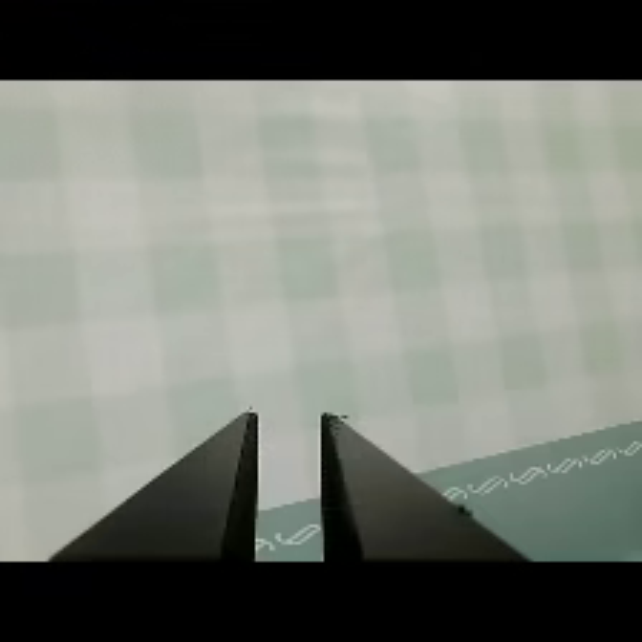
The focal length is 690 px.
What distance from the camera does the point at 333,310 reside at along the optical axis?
42.4cm

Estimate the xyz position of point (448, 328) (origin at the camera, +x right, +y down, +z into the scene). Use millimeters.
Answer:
(99, -2, 457)

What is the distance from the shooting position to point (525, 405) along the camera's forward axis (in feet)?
1.554

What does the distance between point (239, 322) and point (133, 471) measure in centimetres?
10.1

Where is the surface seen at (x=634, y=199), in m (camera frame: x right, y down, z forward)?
(0.267, -0.106, 0.548)

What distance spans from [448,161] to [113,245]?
23.9 cm

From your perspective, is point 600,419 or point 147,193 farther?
point 600,419

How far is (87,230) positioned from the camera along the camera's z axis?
1.216 feet

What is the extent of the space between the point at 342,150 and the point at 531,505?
0.878 feet

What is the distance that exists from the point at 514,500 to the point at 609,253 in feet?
0.683

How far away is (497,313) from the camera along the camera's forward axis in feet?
1.558

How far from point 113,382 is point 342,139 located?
0.212 metres

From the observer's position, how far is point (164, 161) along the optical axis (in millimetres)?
393

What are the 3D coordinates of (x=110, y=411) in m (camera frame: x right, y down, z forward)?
(-0.099, 0.042, 0.363)

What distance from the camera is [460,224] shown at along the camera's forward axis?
18.60 inches

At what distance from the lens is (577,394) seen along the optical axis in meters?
0.494

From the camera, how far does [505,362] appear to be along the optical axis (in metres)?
0.472

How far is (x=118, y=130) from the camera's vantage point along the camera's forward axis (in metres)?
0.385

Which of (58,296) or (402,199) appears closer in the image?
(58,296)

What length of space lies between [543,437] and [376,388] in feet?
0.443

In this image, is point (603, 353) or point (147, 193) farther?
point (603, 353)
